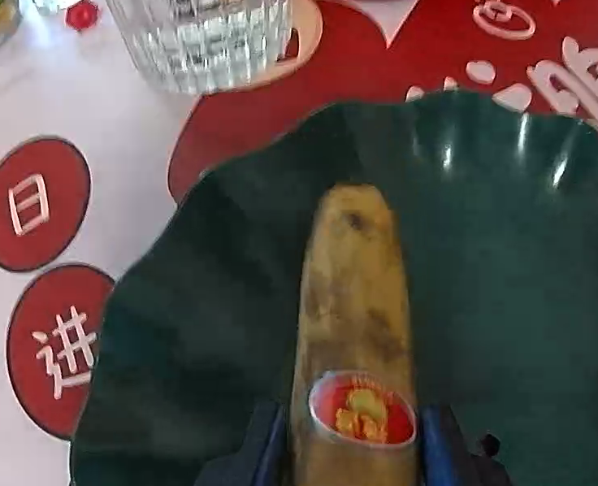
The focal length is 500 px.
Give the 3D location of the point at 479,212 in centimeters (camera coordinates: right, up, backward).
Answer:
(6.1, 1.1, -16.2)

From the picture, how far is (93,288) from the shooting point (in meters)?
0.17

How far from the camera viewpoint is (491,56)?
212mm

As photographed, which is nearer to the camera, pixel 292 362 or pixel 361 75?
pixel 292 362

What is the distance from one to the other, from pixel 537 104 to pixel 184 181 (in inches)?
6.07

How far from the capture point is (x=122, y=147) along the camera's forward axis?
193 millimetres

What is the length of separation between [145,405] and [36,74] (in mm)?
179

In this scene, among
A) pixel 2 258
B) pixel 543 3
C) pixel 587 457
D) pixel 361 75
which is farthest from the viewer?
pixel 543 3

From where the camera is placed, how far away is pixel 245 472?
88 mm

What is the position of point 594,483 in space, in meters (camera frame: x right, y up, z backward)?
(0.095, -0.077, -0.127)

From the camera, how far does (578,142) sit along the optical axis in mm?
160

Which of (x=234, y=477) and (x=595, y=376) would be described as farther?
(x=595, y=376)

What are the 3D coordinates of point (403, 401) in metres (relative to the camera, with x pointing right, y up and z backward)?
(0.023, -0.035, -0.105)

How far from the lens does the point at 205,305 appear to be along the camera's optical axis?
0.14 meters

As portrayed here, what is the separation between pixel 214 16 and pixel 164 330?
115 millimetres

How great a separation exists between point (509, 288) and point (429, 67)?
0.11 m

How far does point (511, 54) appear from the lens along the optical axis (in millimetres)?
213

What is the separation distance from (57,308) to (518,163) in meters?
0.17

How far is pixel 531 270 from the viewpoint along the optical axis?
15.7cm

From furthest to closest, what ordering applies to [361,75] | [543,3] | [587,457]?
1. [543,3]
2. [361,75]
3. [587,457]

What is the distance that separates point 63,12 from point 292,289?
0.21m

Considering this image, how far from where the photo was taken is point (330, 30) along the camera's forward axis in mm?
218

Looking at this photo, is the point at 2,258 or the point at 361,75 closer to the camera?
the point at 2,258
